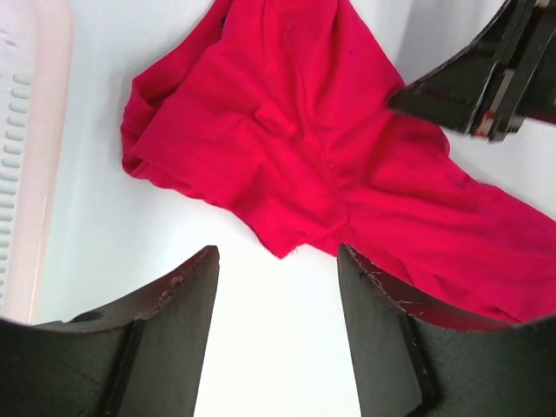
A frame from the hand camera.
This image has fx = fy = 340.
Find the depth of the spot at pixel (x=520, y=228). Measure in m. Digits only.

0.395

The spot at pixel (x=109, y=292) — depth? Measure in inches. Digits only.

10.4

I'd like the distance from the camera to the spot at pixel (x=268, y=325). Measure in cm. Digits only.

31.5

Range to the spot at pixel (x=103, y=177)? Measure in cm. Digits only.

24.8

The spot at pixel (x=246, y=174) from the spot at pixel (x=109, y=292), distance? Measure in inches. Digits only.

5.6

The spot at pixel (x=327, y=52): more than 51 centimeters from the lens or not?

no

